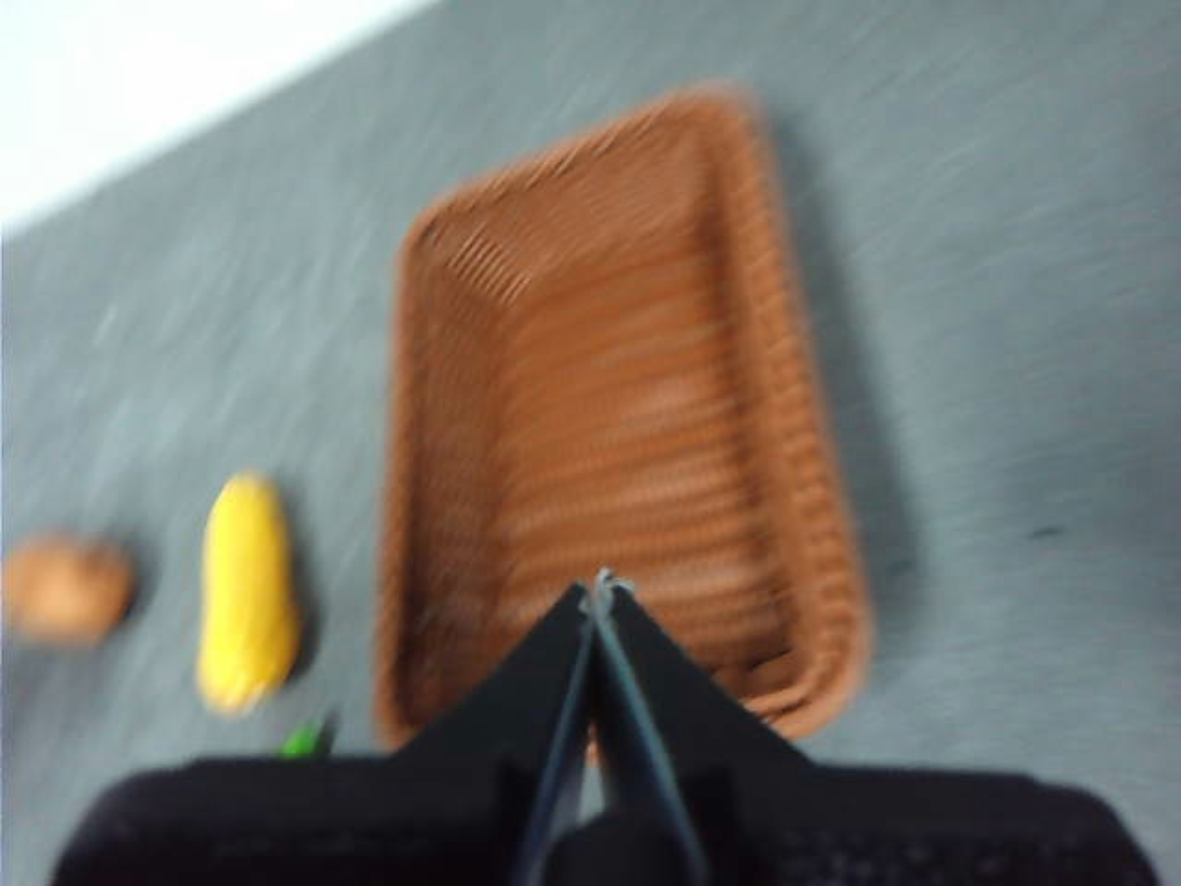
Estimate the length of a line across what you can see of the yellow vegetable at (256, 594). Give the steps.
Actual span: about 4.7 cm
Endpoints: (203, 592), (296, 597)
Span in pixels = sqrt((296 - 203)^2 + (597 - 592)^2) = 93 px
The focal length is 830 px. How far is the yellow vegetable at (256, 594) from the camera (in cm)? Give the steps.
Depth = focal length * actual span / span in pixels = 830 * 4.7 / 93 = 41.9 cm
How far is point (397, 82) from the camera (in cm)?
62.4
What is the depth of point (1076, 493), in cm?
31.3
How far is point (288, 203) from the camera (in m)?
0.62
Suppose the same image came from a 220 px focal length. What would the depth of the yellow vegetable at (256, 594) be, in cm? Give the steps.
Depth = focal length * actual span / span in pixels = 220 * 4.7 / 93 = 11.1 cm
